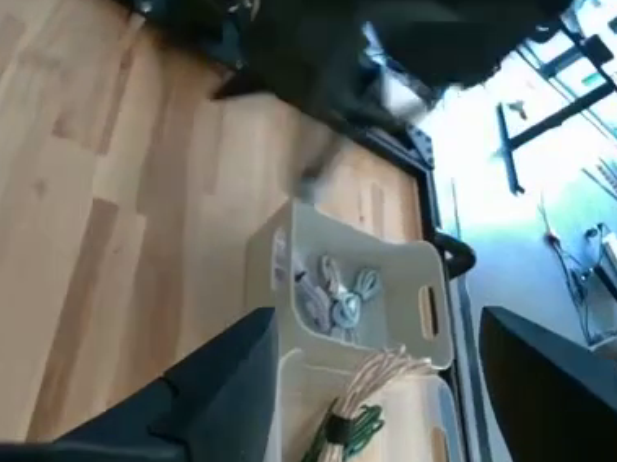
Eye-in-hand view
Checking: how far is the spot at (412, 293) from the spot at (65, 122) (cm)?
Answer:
36.6 cm
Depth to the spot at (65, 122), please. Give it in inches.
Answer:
17.2 in
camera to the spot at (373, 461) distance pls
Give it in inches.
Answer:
19.2 in
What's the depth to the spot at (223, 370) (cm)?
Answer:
7.6 cm
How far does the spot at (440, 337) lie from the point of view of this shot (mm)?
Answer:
519 mm
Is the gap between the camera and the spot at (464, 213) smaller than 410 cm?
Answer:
Yes
